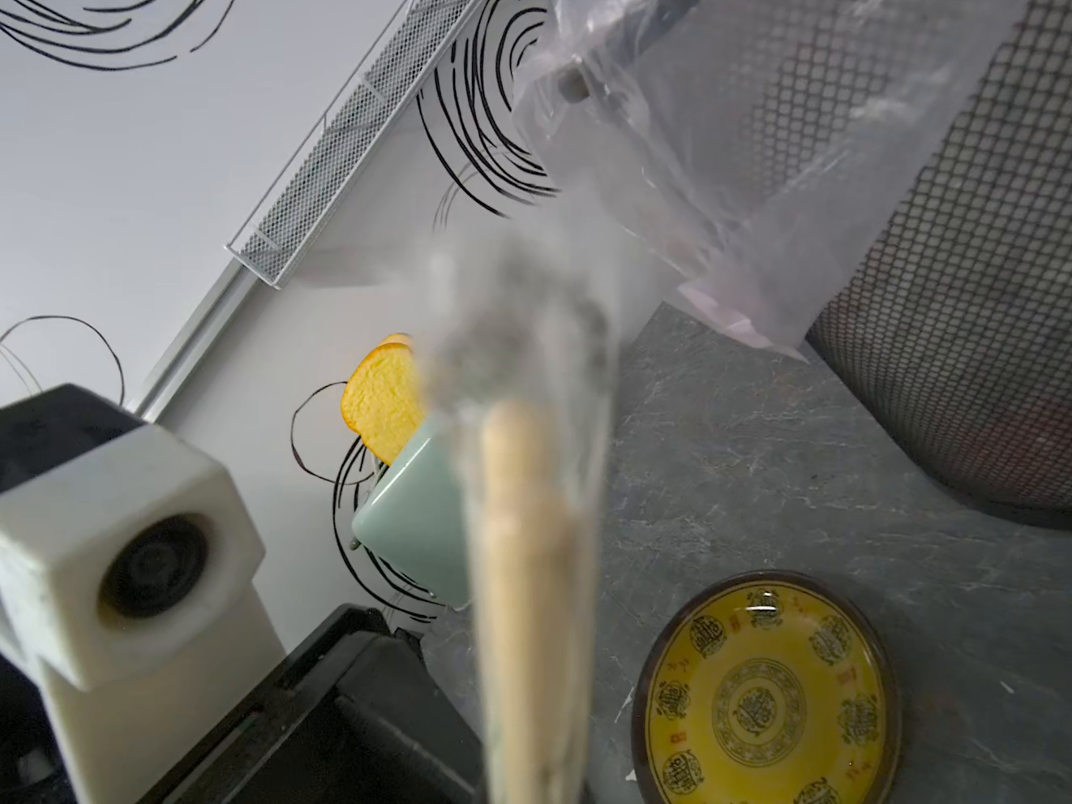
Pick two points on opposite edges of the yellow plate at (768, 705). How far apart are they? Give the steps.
Real size ≈ 14.4 cm
Edges: (633, 731), (899, 719)
Size in the image = √((899 - 633)² + (731 - 719)²) = 266 px
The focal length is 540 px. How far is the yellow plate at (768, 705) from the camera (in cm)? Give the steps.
Depth = focal length · real size / size in the image = 540 · 14.4 / 266 = 29.2 cm
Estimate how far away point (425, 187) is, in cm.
63.2
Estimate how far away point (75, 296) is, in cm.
54.4
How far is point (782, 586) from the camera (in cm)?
31.5
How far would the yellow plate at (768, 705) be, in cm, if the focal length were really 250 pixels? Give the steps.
Depth = focal length · real size / size in the image = 250 · 14.4 / 266 = 13.5 cm
